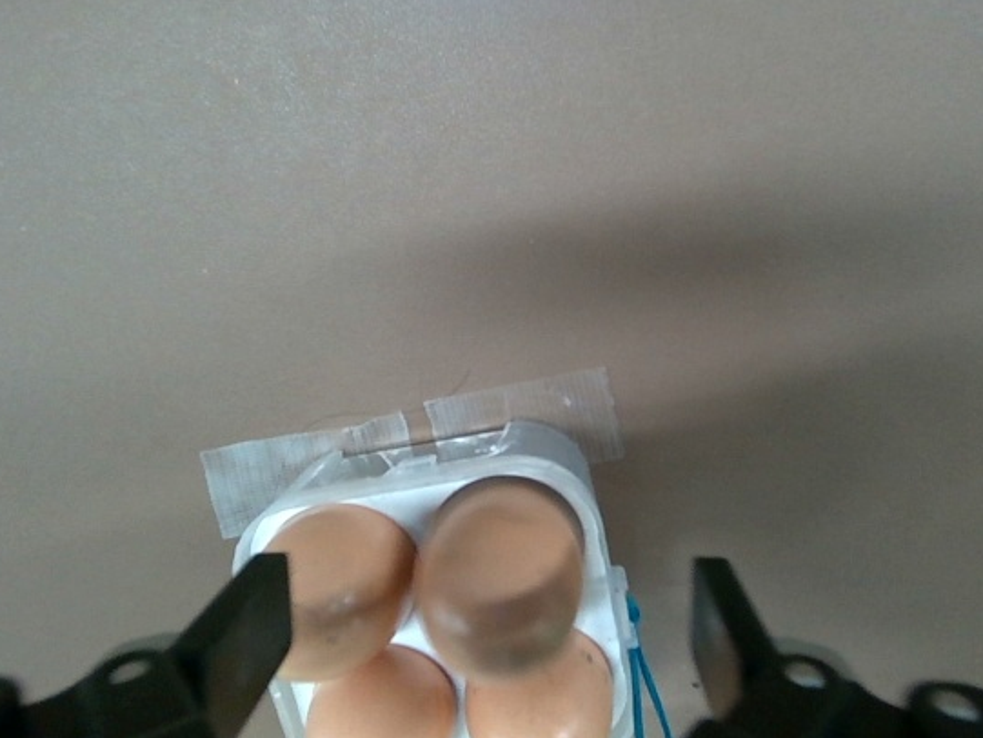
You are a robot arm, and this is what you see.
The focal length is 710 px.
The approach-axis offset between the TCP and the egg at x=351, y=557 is 1.6 centimeters.
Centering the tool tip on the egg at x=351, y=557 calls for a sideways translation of 3.8 centimeters left.
